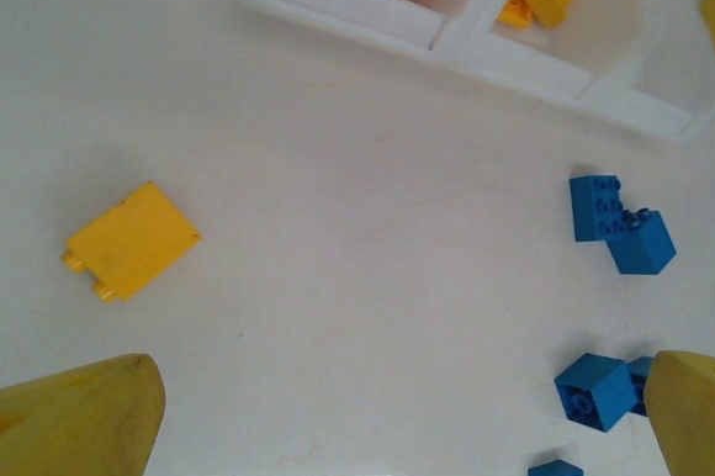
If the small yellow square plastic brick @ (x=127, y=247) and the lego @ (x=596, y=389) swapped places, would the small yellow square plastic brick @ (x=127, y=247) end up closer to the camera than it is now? No
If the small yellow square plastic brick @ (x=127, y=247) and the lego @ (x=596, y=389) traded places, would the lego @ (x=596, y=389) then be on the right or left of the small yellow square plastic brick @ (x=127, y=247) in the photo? Left
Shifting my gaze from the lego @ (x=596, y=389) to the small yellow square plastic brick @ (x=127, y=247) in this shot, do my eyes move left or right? Left
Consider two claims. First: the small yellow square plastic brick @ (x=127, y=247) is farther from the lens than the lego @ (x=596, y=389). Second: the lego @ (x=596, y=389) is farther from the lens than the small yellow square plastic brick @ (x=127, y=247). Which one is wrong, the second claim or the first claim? The first claim
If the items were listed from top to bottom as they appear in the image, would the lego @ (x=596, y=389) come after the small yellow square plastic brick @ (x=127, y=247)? Yes
